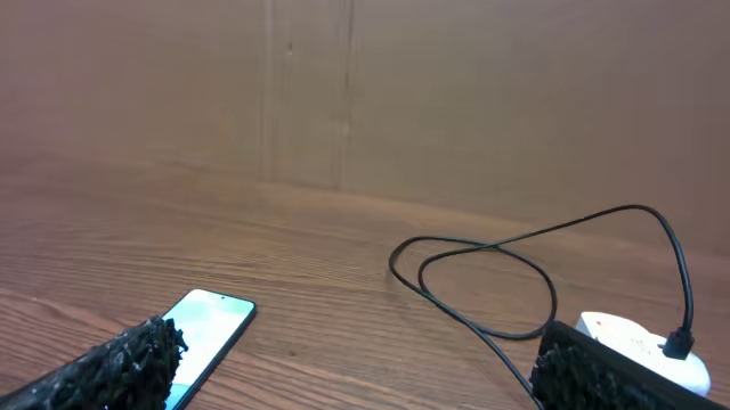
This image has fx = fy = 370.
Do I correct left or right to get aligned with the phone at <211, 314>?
Left.
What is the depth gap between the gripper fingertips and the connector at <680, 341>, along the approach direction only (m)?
About 0.134 m.
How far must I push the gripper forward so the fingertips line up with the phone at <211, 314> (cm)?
About 20.0 cm.
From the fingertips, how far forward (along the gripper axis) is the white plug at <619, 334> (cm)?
About 19.0 cm.
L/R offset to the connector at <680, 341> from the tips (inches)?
Right by 9.2 in.
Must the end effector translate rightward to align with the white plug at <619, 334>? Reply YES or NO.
YES.
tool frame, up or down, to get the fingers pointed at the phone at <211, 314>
Down.
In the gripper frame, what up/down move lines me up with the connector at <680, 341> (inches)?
Down by 5.3 in.
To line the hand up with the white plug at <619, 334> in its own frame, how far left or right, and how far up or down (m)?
Right by 0.239 m; down by 0.182 m.
